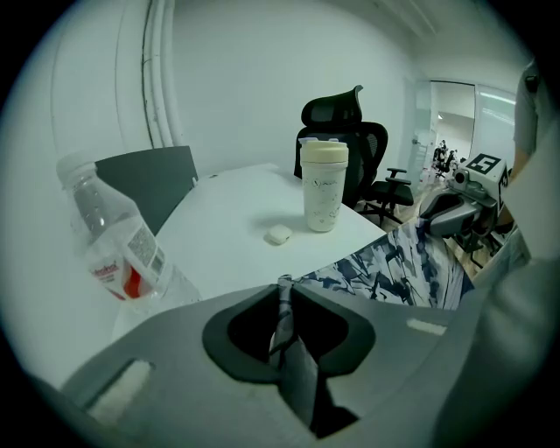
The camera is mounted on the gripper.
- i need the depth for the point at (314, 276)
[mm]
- ~180 mm
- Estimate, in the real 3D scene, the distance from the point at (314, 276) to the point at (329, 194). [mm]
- ~144 mm
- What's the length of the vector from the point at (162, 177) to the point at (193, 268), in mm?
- ~378 mm
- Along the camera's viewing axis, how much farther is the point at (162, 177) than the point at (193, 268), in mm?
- ~154 mm
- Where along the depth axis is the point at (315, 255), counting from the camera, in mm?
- ~215 mm
